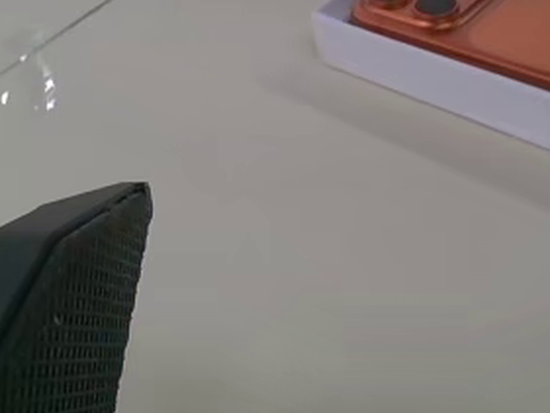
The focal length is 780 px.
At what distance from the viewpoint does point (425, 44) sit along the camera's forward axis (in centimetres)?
24.7

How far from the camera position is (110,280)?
0.297 ft

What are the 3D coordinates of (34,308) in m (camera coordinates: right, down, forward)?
(-0.021, 0.009, 0.071)

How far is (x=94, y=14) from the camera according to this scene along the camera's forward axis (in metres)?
0.34

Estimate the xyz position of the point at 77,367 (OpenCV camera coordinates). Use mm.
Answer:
(-19, 16, 80)

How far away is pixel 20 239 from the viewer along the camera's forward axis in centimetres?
7.8

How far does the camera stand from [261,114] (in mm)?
267

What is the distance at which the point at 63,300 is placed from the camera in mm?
77

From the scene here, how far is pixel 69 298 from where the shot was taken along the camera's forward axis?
0.08 meters

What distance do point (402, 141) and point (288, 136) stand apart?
38 mm

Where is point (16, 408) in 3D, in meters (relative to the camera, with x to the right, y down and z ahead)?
(-0.021, 0.017, 0.067)

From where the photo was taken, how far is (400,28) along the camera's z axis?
0.832 ft

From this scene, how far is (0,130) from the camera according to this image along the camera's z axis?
0.29 meters
